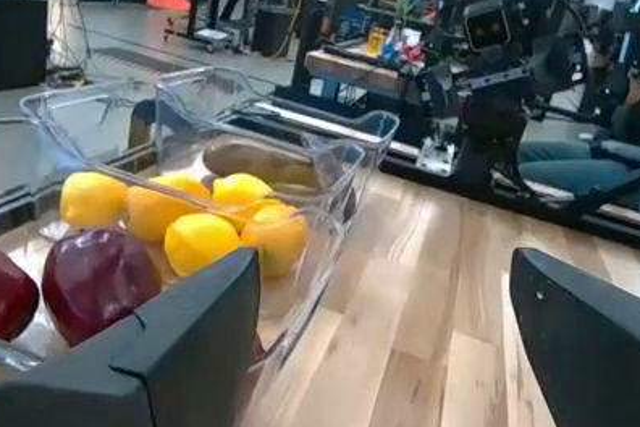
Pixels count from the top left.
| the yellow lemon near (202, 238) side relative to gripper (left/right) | left |
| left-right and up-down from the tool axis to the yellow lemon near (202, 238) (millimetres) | 118 to the left; 117 down |
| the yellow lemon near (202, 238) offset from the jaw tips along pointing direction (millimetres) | 259 |
